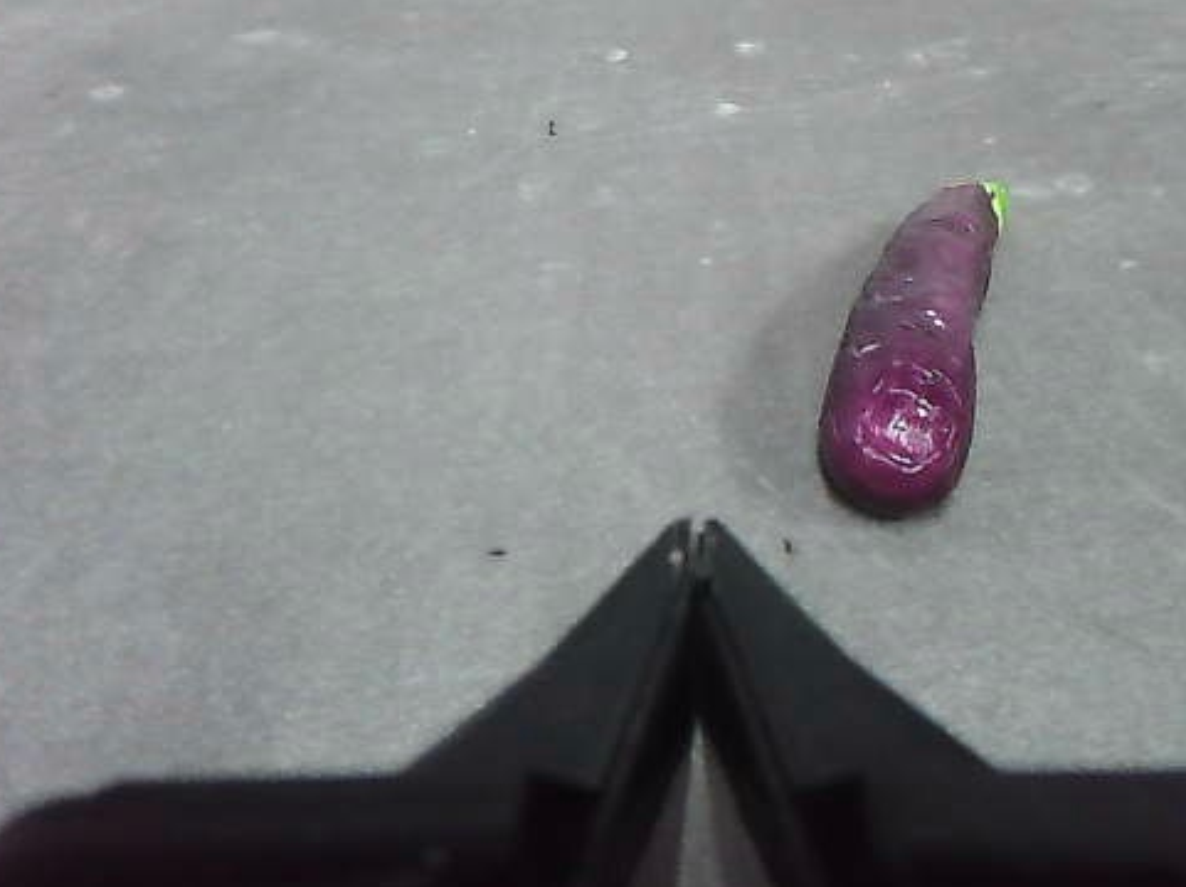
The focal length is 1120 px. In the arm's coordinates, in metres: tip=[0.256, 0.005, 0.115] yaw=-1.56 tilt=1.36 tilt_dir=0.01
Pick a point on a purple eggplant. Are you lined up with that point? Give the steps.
Purple eggplant: pixel (898, 415)
Going straight down, the gripper lands: below the picture
Offset right in the picture ≈ 0.047 m
Offset up in the picture ≈ 0.117 m
Picture right, in the arm's axes = (cos(yaw), sin(yaw)) = (cos(-1.56), sin(-1.56)) = (0.011, -1.000)
Picture up, in the arm's axes = (-sin(yaw), cos(yaw)) = (1.000, 0.011)
Move = offset right × picture right + offset up × picture up = 0.047 × (0.011, -1.000) + 0.117 × (1.000, 0.011) = (0.118, -0.046) m
Goal = tip + move = (0.256, 0.005) + (0.118, -0.046) = (0.374, -0.041) m
Length of the move = √(0.118² + (-0.046)²) = 0.127 m
Lined up (within 0.02 m)? 0.127 ≥ 0.02, so no
